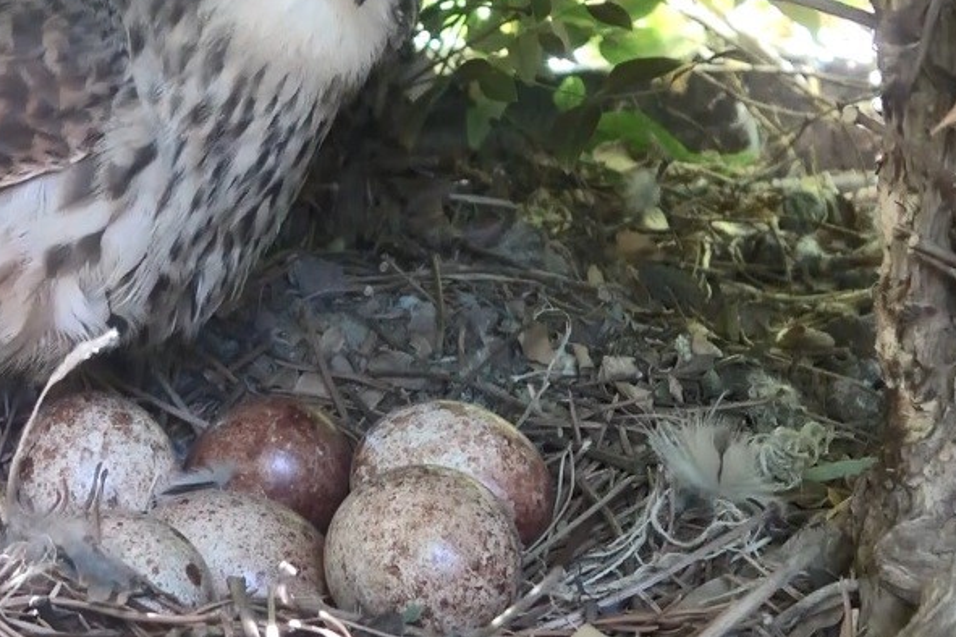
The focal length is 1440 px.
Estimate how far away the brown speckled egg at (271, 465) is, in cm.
28.8
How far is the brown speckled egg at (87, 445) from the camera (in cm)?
28.6
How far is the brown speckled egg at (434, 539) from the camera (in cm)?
24.8
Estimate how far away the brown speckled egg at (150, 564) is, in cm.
25.1
